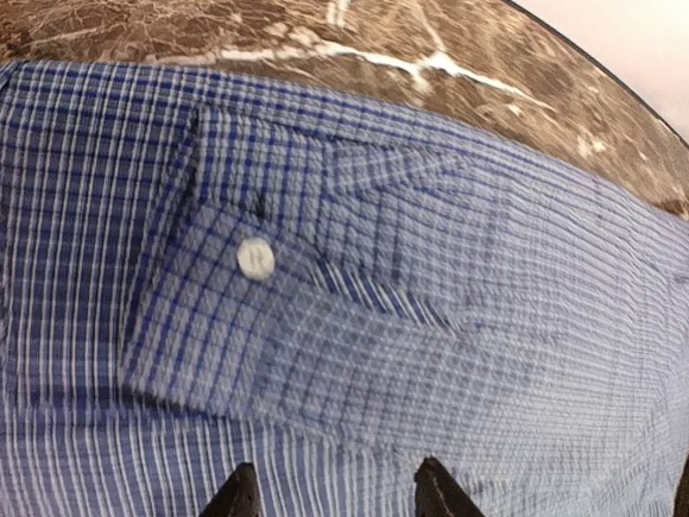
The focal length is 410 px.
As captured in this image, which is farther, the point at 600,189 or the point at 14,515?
the point at 600,189

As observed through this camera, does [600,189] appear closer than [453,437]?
No

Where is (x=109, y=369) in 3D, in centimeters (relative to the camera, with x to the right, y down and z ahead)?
(-8.2, 3.9, 12.3)

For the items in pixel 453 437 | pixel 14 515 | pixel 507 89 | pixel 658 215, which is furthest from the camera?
pixel 658 215

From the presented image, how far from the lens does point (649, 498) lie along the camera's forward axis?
28.7cm

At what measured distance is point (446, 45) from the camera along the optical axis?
0.214 m

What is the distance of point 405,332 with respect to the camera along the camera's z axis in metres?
0.169

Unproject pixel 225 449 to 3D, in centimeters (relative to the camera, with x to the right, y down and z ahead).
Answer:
(-4.5, 7.2, 13.8)

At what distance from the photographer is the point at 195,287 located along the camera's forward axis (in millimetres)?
136

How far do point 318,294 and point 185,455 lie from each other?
8.1 cm

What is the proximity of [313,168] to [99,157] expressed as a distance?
83 millimetres

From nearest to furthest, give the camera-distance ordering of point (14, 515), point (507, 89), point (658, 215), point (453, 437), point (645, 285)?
point (14, 515), point (453, 437), point (507, 89), point (645, 285), point (658, 215)

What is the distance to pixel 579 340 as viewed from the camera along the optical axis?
0.704 feet

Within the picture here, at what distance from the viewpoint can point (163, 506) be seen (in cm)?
12.7

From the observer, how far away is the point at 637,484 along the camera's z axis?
0.273m

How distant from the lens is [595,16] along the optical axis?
0.271 m

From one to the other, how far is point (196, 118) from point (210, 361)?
90mm

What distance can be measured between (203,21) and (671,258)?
41.2cm

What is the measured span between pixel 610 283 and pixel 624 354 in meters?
0.058

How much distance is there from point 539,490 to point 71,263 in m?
0.271

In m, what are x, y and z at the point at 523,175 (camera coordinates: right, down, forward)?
(0.097, -0.045, 0.203)

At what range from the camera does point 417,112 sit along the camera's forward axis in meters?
0.180
